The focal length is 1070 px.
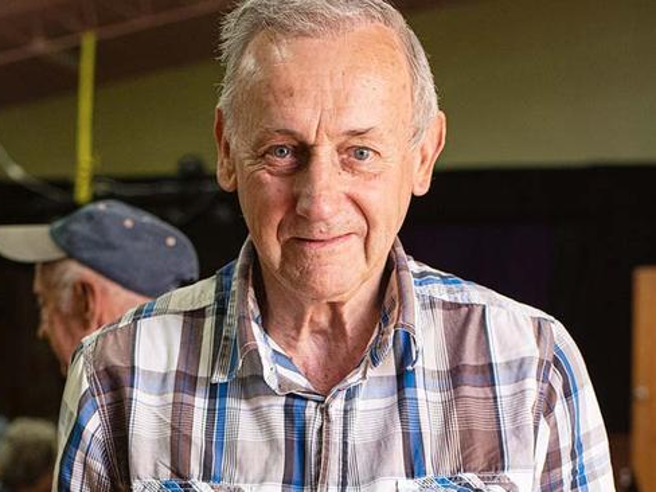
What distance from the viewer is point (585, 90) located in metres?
7.80

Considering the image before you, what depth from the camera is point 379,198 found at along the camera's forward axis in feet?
3.98

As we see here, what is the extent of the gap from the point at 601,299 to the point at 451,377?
21.5 ft

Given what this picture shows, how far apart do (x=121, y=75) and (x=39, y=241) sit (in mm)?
6423

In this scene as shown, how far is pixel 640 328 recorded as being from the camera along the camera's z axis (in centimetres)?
545

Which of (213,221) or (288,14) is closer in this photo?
(288,14)

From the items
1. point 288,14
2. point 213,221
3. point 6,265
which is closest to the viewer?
point 288,14

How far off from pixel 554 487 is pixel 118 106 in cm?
753

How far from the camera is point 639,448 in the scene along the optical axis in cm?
548

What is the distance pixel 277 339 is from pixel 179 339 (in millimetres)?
121

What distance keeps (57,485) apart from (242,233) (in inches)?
242

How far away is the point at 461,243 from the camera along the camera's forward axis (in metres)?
7.78

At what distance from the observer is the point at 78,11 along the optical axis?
6160 millimetres

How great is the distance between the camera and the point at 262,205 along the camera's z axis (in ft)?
3.96

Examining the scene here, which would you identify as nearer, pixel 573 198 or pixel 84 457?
pixel 84 457

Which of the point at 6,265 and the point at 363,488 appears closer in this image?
the point at 363,488

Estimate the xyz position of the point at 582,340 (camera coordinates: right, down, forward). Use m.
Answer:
(1.78, 0.66, 7.54)

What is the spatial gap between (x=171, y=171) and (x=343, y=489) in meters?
7.19

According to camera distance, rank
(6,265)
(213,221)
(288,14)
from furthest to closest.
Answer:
(6,265) → (213,221) → (288,14)

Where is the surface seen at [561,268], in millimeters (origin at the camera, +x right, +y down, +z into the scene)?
(1657, 158, 7645)

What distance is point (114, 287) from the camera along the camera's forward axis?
1987 millimetres

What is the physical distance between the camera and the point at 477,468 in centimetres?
124

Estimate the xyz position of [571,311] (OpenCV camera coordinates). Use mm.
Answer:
(1725, 461, 7607)
